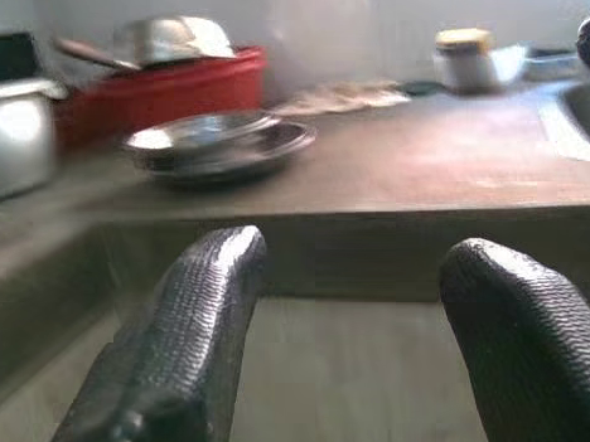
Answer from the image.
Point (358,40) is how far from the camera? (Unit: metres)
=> 0.905 metres
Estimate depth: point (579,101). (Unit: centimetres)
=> 71.5 centimetres
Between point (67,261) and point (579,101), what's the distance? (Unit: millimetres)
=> 695 millimetres
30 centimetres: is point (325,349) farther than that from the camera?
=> yes
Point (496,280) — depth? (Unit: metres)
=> 0.082 metres
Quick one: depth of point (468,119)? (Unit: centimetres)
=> 60.6 centimetres
